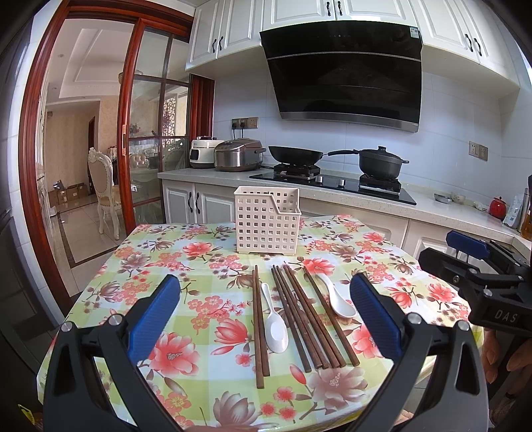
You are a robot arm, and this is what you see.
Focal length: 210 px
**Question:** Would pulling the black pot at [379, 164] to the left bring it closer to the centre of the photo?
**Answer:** Yes

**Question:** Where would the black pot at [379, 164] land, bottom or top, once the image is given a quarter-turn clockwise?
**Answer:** Bottom

